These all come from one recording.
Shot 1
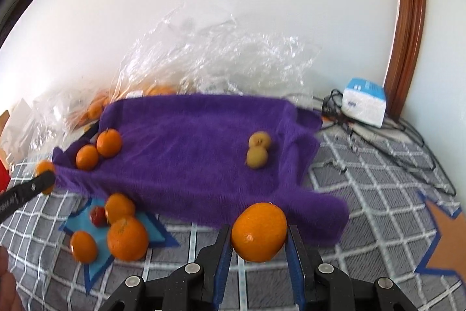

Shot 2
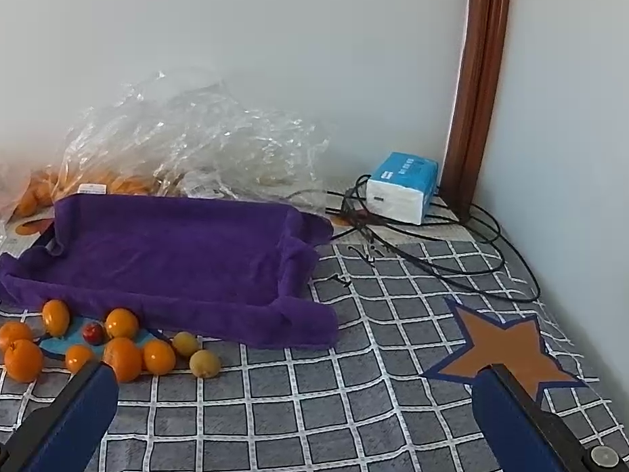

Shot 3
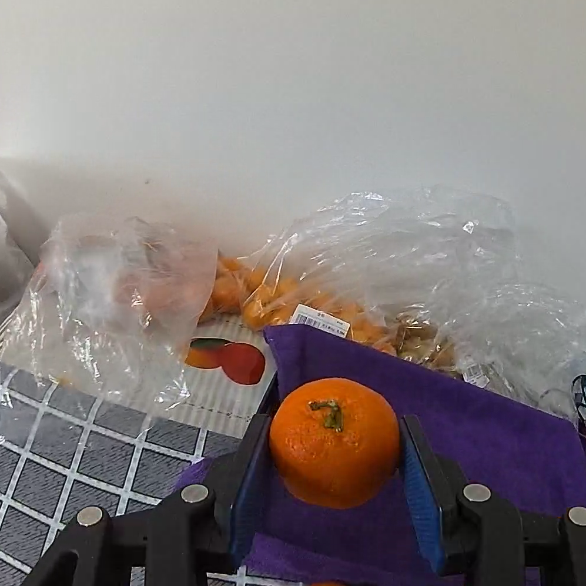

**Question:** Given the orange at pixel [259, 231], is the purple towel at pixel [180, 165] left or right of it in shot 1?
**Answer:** left

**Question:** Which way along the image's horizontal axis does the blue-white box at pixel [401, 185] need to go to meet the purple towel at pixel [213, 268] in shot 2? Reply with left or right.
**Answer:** left

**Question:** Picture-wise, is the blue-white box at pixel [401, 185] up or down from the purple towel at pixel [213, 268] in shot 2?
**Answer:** up

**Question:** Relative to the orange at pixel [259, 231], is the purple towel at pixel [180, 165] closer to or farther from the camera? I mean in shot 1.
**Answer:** farther

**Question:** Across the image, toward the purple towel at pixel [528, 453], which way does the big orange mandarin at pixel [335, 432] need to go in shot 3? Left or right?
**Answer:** right

